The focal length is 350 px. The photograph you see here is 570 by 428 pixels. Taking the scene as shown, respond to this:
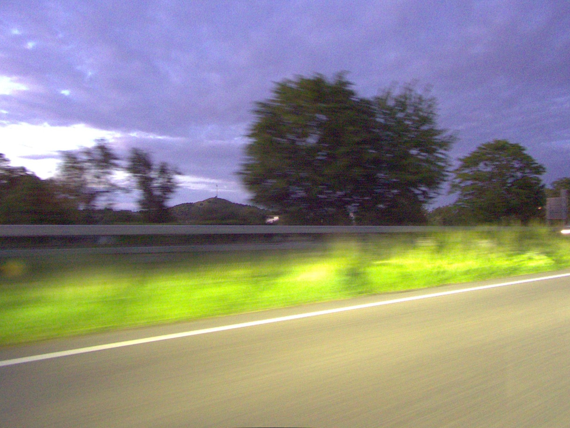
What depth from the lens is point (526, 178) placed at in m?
37.8

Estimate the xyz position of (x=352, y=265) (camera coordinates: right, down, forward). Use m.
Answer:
(1.60, 1.17, 8.32)

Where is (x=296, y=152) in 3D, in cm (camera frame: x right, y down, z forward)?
(78, -419, 2508)

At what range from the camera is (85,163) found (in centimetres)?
2901

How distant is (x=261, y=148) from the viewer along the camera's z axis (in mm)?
21501

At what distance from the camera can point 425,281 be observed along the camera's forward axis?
7.55 metres

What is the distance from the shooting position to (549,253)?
11482 millimetres

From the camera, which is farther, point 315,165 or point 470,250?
point 315,165

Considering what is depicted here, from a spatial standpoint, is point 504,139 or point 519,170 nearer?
point 504,139

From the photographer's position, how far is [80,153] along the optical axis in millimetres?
28821

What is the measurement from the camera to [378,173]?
28.0 m

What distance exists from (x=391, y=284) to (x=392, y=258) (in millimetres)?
2233

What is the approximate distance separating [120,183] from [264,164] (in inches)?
571

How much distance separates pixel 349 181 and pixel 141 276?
759 inches

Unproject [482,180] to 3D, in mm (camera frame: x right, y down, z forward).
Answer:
(22565, -3662, 40868)

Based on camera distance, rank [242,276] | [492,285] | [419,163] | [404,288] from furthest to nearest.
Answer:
[419,163]
[492,285]
[404,288]
[242,276]

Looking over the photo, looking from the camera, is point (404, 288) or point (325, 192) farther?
point (325, 192)

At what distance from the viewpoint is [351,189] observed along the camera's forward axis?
2565cm

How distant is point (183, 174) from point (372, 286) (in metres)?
33.0

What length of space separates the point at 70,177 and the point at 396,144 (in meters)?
26.3

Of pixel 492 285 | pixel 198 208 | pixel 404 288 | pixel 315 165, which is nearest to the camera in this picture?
pixel 404 288

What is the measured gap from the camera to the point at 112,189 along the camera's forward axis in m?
29.6

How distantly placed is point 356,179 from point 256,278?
65.8 feet
